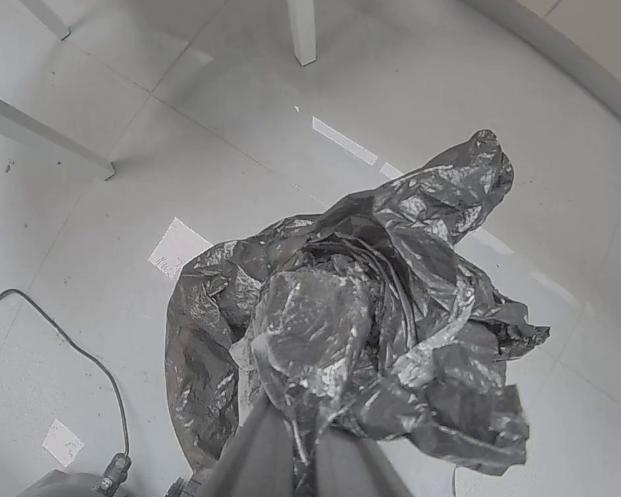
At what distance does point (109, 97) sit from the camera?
493mm

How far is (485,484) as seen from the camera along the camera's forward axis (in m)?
0.478

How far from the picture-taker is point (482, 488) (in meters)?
0.477

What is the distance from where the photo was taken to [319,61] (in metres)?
0.494

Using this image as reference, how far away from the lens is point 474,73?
493mm

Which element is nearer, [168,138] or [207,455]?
[207,455]

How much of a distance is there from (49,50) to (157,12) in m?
0.245

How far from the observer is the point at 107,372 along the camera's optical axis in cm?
46.5

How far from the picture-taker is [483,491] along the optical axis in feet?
1.565

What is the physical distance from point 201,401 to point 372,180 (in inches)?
15.18

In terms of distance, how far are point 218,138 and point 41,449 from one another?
651 mm

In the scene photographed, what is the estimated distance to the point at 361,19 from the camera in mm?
495

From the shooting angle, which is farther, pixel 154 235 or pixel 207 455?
pixel 154 235

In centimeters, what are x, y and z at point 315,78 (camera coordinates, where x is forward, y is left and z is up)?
(49.3, -0.9, 26.4)

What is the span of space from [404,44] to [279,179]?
309 mm

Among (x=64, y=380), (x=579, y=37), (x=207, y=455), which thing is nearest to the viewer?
(x=207, y=455)

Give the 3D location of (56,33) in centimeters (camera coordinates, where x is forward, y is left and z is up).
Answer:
(47.5, 49.2, 40.3)

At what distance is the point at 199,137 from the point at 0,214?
0.420 meters

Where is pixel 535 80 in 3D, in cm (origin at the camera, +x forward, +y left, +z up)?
(49.3, -40.0, 28.3)

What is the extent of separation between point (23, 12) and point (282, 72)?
64.6cm

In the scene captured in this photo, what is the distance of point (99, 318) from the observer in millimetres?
484

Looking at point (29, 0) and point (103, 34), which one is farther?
point (103, 34)

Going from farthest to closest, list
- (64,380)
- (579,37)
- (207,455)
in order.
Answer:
(64,380) > (579,37) > (207,455)
